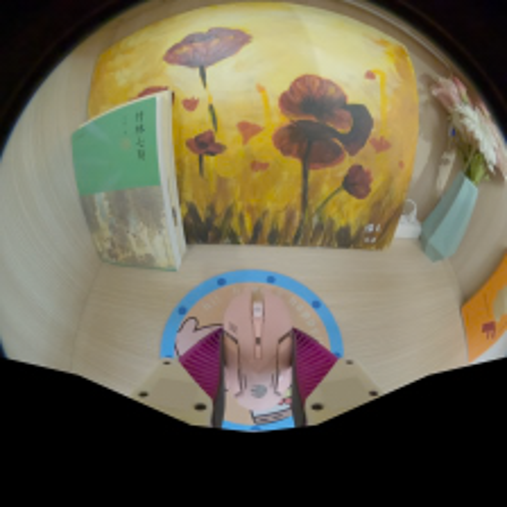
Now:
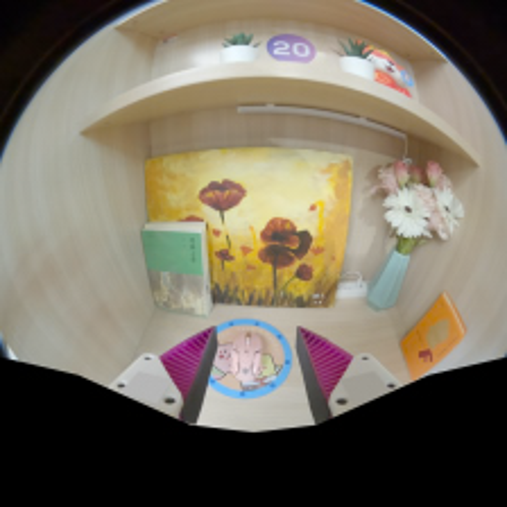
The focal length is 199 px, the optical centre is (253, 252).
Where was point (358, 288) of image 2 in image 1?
[411, 225]
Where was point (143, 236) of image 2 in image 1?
[73, 142]
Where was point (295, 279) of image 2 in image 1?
[341, 193]
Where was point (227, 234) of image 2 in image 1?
[211, 103]
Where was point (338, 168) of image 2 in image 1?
[393, 47]
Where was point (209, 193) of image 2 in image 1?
[183, 48]
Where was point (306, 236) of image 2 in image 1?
[364, 115]
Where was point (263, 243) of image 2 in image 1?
[285, 117]
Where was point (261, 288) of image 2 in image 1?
[277, 209]
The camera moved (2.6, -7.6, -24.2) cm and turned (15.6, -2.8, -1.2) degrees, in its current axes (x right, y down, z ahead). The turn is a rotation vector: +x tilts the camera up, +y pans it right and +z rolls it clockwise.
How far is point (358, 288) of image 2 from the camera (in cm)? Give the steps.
Match in image 1: (411, 225)
Lens distortion: too large to triangulate
Depth ≈ 53.5 cm
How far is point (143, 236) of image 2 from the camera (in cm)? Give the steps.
Match in image 1: (73, 142)
Lens distortion: too large to triangulate
Depth ≈ 44.1 cm
